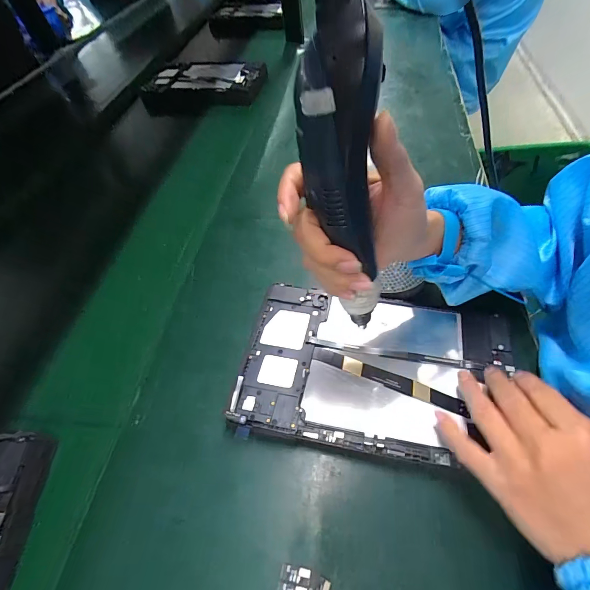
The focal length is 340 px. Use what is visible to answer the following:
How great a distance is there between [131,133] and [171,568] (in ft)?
2.801

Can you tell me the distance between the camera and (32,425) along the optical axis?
35.2cm

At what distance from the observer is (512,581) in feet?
0.737

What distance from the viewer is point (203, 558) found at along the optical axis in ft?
0.877

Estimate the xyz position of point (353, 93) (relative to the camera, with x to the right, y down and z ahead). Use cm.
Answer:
(2.8, -9.4, 15.6)

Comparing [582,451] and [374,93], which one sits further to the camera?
[582,451]

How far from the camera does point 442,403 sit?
288 mm

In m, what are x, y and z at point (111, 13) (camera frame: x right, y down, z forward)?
(-0.638, -0.987, 1.220)

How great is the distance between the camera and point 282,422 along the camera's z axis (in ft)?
0.961

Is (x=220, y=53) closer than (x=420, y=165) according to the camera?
No

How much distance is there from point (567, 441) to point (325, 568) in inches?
7.37

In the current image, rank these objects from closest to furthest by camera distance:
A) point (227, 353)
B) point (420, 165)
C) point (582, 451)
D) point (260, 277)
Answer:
point (582, 451) → point (227, 353) → point (260, 277) → point (420, 165)

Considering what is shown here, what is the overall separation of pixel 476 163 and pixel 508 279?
320 mm

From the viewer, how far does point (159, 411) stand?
33.4 centimetres

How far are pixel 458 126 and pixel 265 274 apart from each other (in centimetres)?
43.9

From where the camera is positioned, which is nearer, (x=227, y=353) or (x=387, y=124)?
(x=387, y=124)

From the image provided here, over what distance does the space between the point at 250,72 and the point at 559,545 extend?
816 millimetres

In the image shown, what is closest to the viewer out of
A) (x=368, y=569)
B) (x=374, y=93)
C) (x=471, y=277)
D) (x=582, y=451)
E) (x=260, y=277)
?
(x=374, y=93)

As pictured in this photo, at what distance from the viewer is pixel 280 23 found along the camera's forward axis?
87.6cm

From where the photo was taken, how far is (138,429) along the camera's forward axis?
32.9 centimetres

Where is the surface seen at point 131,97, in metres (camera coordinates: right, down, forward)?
(-0.335, -0.409, 0.718)

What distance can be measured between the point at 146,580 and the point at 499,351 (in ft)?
1.112

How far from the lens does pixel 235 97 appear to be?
67.4cm
